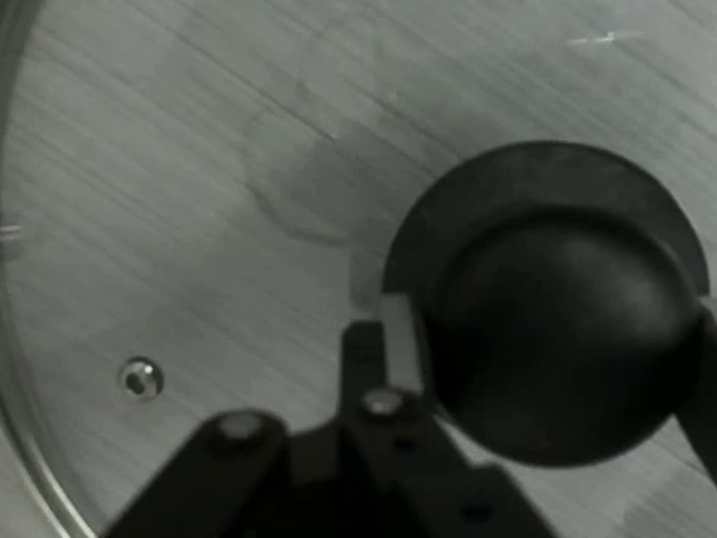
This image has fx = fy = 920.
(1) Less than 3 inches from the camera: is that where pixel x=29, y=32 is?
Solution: No
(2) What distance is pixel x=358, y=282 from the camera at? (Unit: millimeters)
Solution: 212 millimeters
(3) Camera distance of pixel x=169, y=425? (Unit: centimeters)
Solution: 23 centimeters
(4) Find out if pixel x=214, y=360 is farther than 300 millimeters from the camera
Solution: No
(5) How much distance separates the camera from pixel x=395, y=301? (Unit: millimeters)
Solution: 161 millimeters
